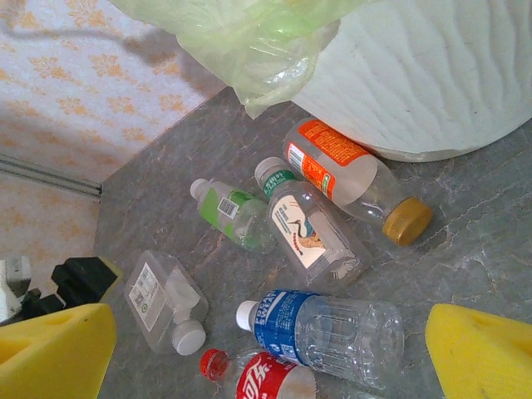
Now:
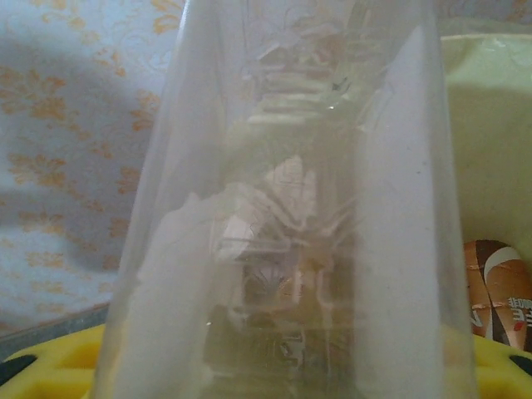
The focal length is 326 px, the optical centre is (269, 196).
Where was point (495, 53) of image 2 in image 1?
out of view
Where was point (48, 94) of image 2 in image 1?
out of view
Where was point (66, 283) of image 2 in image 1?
[133, 98]
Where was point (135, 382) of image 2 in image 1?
on the gripper
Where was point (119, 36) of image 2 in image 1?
out of view
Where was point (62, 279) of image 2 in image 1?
[129, 93]
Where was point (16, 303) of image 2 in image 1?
[108, 129]
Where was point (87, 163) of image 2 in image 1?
out of view
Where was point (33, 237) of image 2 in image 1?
[87, 33]
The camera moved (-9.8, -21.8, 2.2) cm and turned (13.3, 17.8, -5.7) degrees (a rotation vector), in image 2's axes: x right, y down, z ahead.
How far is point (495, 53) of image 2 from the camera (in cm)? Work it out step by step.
Same point in image 1: out of view, so can't triangulate
Depth by eye ~ 16.7 cm
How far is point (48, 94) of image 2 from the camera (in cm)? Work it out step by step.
Same point in image 1: out of view, so can't triangulate
Depth by eye ~ 24.8 cm
